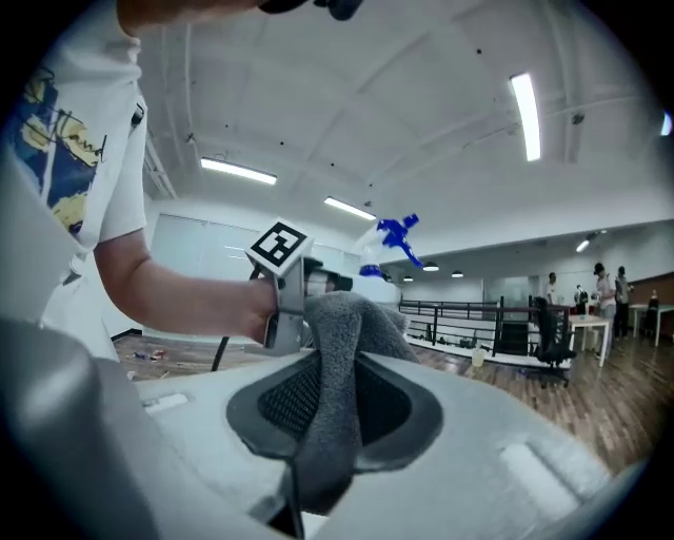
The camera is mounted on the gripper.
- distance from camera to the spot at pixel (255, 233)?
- 3.02 meters
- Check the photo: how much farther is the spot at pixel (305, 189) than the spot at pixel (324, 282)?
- 3.31 meters
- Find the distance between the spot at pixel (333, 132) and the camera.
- 2.13 meters
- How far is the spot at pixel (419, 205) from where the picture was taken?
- 3.35 meters
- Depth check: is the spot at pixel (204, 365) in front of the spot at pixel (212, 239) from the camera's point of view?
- yep
